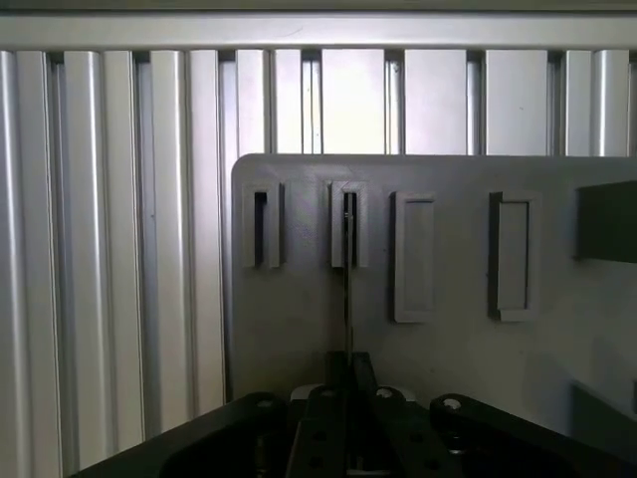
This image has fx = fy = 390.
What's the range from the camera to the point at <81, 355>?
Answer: 18.6 centimetres
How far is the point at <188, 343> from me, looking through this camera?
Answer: 18.8 centimetres
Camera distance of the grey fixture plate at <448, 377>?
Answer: 18.6 centimetres
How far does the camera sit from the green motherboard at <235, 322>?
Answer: not found
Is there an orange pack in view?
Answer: no
